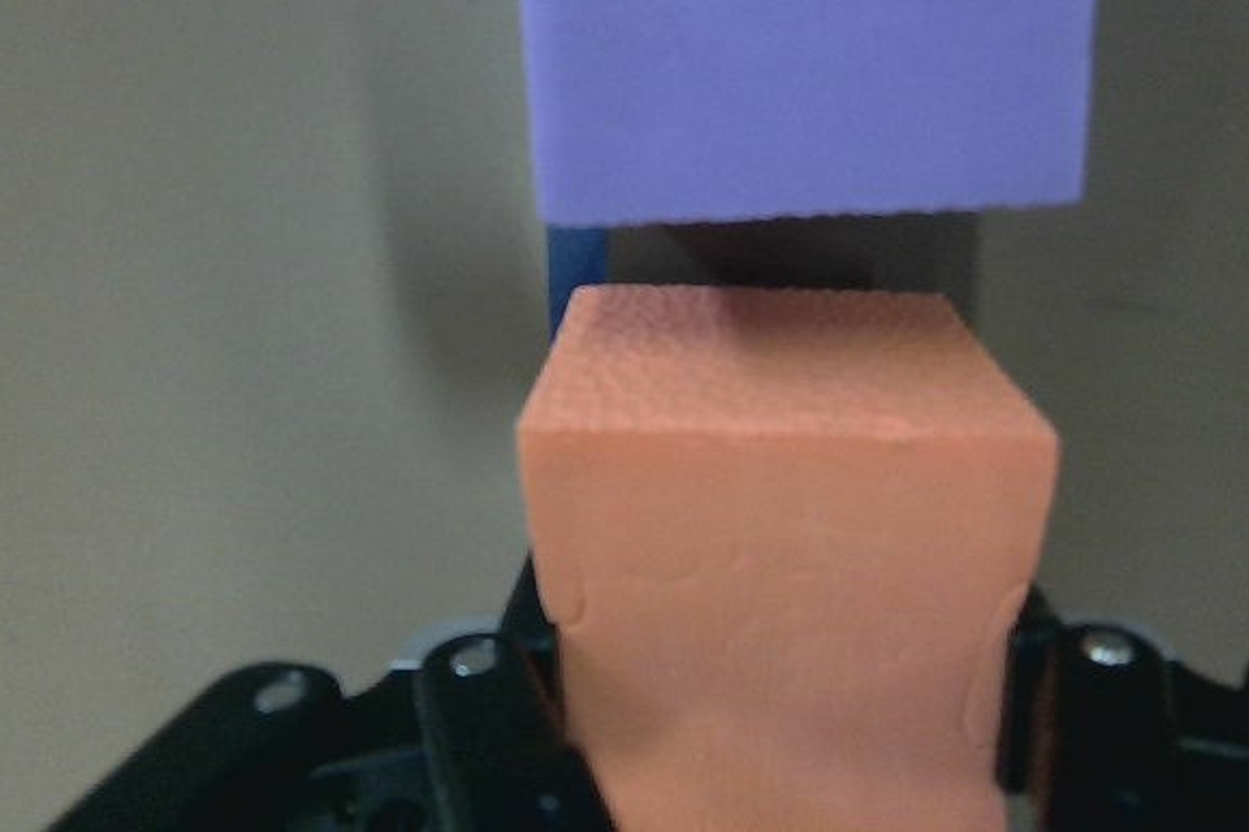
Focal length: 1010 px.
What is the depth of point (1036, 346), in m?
0.173
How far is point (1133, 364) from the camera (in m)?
0.174
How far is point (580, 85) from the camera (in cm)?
10.4
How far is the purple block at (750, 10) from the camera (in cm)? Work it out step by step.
Physical size ≈ 5.8 cm
Edges: (521, 10), (1094, 10)
Size in the image = 1094 - 521 = 573 px
Distance from the camera = focal length × physical size / size in the image = 1010 × 5.8 / 573 = 10.2 cm
